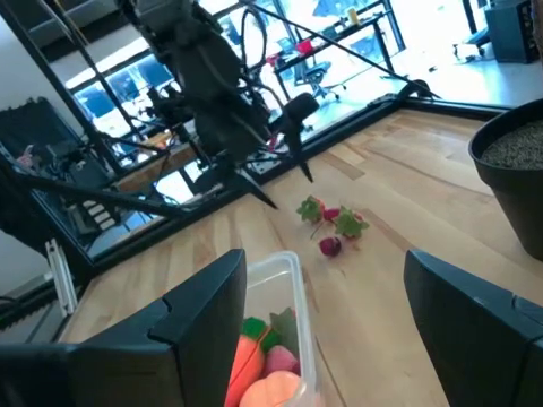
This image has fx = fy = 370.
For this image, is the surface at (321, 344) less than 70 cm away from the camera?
Yes
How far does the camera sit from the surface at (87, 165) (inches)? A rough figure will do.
83 in
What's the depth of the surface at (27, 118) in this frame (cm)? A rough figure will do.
310 cm
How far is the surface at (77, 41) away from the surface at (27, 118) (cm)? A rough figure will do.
75 cm
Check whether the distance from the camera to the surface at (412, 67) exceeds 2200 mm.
Yes
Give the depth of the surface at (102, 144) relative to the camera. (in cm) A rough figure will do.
209 cm
